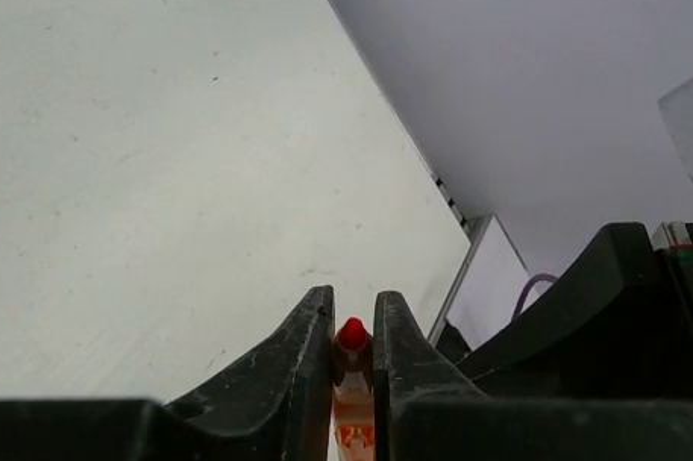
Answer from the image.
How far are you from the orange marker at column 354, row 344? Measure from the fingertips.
It measures 23mm.
